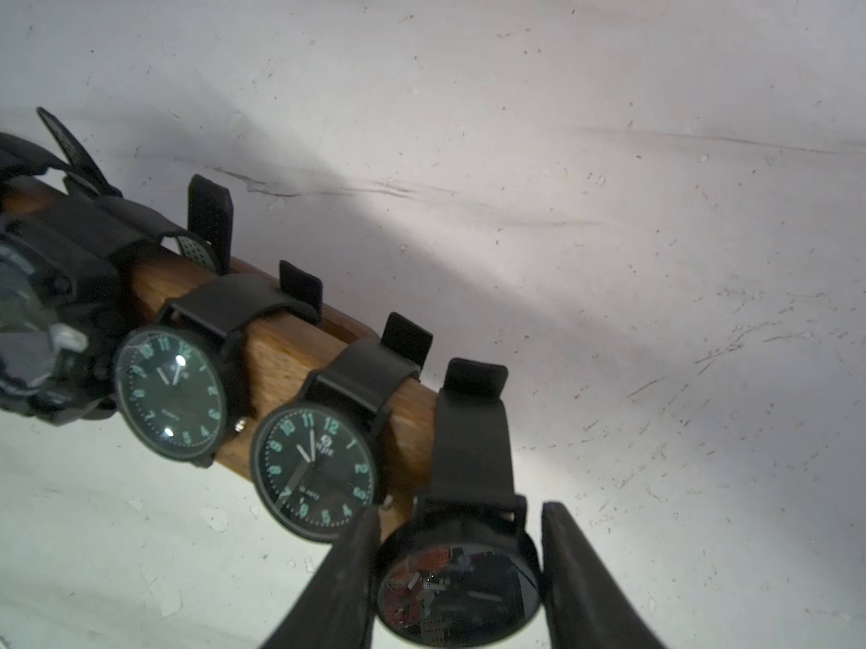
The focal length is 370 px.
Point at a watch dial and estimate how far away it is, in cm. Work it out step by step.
Location: (165, 375)
Endpoints: (145, 328), (194, 456)
Apparent size = √((194 − 145)² + (456 − 328)²) = 137 px
Physical size ≈ 3.8 cm
Distance from the camera = focal length × physical size ÷ apparent size = 370 × 3.8 ÷ 137 = 10.3 cm
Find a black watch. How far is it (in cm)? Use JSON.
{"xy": [317, 449], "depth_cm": 10.1}
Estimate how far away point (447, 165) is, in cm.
19.9
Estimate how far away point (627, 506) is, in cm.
18.3
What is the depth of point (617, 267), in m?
0.191
